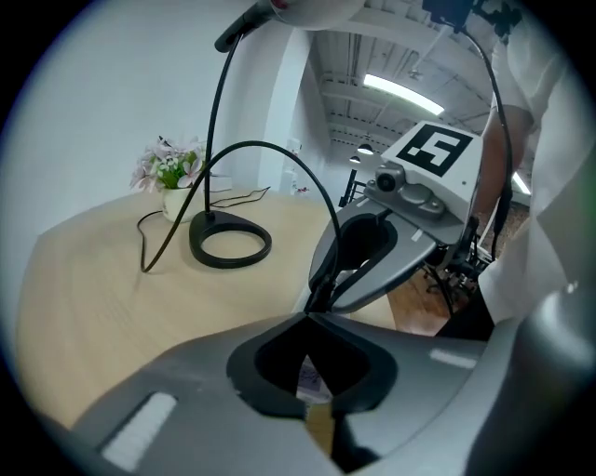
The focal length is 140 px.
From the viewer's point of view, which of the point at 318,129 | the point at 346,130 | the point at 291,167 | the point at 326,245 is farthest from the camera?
the point at 346,130

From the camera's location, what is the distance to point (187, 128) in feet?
1.583

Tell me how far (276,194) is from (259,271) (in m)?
0.518

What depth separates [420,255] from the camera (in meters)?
0.091

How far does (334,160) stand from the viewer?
3.466 meters

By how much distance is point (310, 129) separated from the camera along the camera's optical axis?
6.936 feet

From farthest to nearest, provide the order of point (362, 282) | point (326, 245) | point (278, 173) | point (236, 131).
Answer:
point (278, 173) > point (236, 131) > point (326, 245) > point (362, 282)

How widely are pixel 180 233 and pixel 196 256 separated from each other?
0.301 feet

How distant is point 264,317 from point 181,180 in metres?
0.283

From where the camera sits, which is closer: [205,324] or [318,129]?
[205,324]

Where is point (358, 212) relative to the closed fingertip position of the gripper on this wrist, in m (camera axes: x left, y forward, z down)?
(-0.054, 0.030, -0.083)

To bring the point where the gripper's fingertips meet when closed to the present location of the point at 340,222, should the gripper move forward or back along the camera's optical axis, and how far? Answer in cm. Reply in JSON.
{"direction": "forward", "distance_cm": 3.3}

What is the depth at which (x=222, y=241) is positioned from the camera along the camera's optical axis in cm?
23.2

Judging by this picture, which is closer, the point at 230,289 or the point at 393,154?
the point at 393,154

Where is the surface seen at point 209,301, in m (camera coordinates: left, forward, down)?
(0.099, 0.134, 0.068)

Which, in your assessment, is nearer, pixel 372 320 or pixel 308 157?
pixel 372 320

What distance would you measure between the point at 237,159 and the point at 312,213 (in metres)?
0.829

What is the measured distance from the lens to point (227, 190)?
0.533m

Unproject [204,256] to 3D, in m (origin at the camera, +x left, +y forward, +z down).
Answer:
(0.136, 0.178, 0.023)

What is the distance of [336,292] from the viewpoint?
110mm

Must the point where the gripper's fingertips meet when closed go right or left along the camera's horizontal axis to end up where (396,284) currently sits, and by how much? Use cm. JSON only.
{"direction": "right", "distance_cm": 7.3}

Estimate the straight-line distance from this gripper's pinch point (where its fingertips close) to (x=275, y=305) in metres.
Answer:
0.062

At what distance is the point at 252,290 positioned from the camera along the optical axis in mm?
165

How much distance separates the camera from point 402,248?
0.332 ft

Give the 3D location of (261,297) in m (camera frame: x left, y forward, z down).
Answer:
(0.046, 0.160, 0.069)

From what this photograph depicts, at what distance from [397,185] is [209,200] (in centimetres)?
32.4

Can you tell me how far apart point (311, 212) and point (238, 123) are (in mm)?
920
